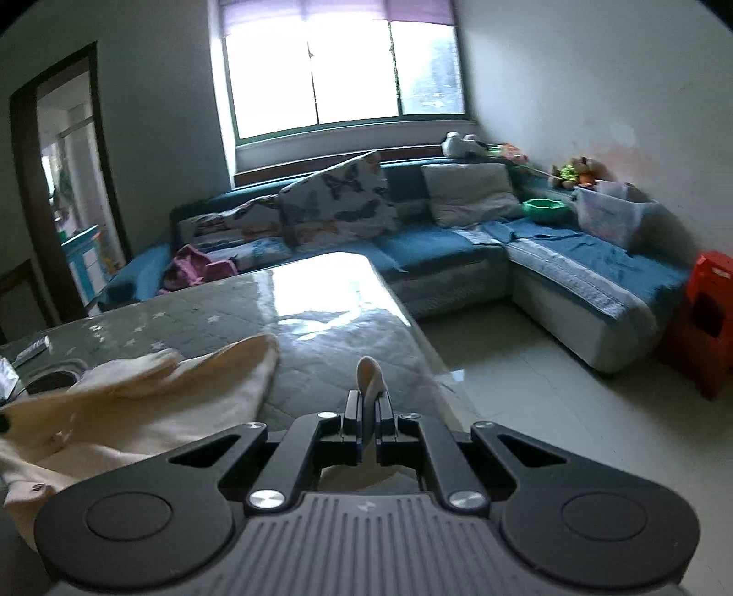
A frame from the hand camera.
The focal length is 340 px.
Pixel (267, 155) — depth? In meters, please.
2.31 m
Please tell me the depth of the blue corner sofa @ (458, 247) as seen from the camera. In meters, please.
1.53 m
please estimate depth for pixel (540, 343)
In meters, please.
1.39 m
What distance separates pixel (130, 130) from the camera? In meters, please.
1.46 m
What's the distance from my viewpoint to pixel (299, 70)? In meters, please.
2.16 m
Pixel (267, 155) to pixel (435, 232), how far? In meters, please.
1.47 m
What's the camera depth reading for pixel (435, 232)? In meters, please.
1.77 m
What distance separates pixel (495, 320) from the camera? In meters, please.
1.59 m
